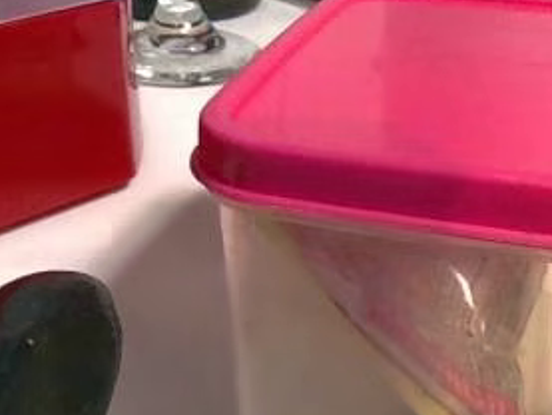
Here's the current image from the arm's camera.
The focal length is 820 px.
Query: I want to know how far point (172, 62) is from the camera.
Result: 32.5 centimeters
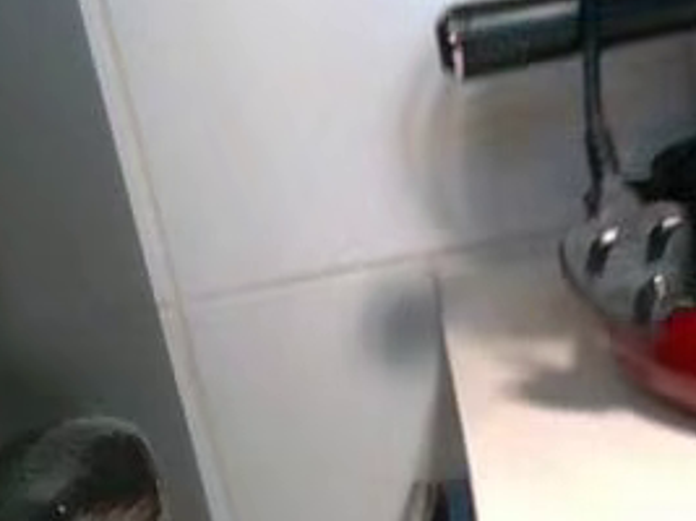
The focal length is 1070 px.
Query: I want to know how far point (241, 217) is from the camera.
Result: 56.0 centimeters
